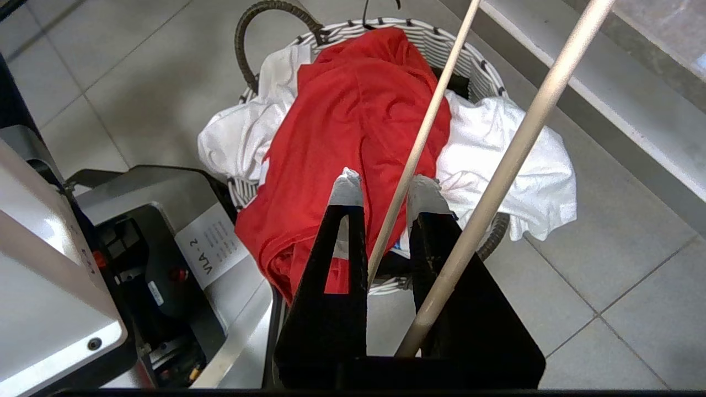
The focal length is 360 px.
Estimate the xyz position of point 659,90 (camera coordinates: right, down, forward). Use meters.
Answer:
(0.472, -0.171, 0.558)

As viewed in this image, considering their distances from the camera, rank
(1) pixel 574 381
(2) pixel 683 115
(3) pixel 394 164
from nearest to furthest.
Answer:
(3) pixel 394 164, (2) pixel 683 115, (1) pixel 574 381

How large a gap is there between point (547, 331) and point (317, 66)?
0.66 m

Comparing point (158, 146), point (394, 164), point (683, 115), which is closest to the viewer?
point (394, 164)

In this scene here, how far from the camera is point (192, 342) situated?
603 millimetres

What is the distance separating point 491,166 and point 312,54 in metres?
0.31

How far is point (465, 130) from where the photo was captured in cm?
42.9

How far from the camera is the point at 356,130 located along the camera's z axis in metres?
0.41

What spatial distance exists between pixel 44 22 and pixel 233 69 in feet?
2.31

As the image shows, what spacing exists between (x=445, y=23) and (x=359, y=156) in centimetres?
61.3

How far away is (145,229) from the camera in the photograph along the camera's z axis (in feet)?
2.05

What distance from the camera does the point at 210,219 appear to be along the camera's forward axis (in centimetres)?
59.4

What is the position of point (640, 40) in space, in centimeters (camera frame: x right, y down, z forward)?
(40.1, -22.6, 50.7)

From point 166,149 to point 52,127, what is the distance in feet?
1.33

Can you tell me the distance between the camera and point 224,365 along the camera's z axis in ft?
1.76

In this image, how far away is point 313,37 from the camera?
20.82 inches

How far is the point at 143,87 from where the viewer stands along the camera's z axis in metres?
0.99

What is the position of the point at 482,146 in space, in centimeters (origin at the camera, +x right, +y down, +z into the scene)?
(14.5, -6.2, 41.7)

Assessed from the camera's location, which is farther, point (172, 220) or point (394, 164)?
point (172, 220)

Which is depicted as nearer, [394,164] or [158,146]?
[394,164]

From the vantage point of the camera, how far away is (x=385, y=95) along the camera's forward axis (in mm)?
417

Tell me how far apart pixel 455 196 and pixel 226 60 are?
2.647 ft

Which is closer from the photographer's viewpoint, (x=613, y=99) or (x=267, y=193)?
(x=267, y=193)
